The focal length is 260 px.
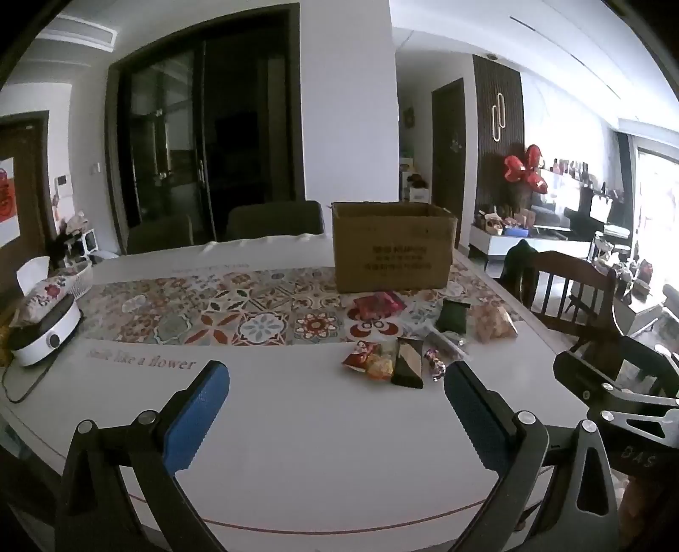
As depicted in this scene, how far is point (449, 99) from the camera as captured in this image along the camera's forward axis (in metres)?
2.361

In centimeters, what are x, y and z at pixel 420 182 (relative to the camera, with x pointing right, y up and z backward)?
(128.1, 161.9, -360.5)

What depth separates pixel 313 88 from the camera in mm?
1214

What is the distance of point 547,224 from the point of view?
235.5 centimetres

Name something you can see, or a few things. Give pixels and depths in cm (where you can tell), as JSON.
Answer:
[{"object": "white electric cooker", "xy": [43, 329]}, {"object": "white table", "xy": [296, 424], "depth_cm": 25.2}, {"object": "tan bag", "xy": [494, 322], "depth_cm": 34.5}, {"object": "red-orange pack", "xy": [366, 359], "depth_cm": 32.3}, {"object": "open cardboard box", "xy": [392, 249], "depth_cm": 46.0}, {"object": "black-and-gold pack", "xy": [408, 362], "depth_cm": 31.4}]

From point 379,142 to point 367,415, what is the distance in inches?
61.44

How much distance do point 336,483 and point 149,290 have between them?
624 mm

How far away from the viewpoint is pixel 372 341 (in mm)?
374

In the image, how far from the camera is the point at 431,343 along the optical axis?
35.9 centimetres

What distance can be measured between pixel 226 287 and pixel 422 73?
143.23 inches

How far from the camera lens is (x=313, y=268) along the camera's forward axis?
623 mm

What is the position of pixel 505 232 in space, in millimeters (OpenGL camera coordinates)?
(1614, 531, -2071)

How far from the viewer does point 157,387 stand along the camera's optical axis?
281 millimetres

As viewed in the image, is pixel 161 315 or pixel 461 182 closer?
pixel 161 315

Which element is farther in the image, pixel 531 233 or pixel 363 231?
pixel 531 233

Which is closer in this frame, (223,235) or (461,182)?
(223,235)

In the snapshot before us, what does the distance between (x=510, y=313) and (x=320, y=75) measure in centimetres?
158.2

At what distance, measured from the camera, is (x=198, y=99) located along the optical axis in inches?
48.65
